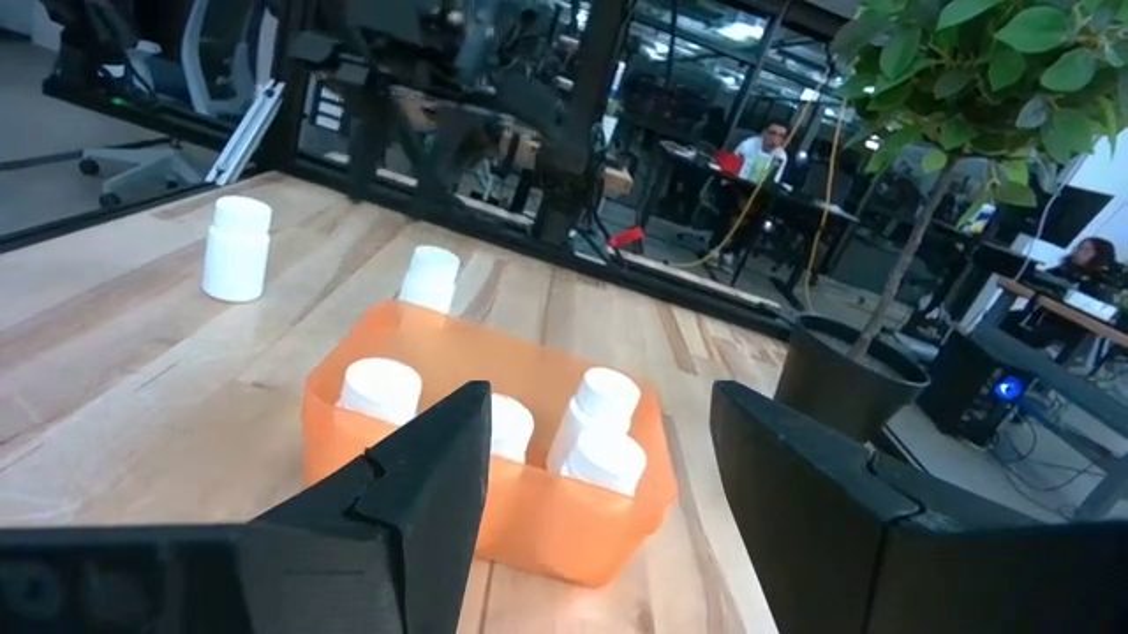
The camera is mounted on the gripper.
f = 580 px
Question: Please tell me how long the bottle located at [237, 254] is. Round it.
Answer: ~0.08 metres

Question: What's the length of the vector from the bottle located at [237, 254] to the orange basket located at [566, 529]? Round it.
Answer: ~0.30 metres

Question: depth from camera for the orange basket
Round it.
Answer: ~0.28 metres

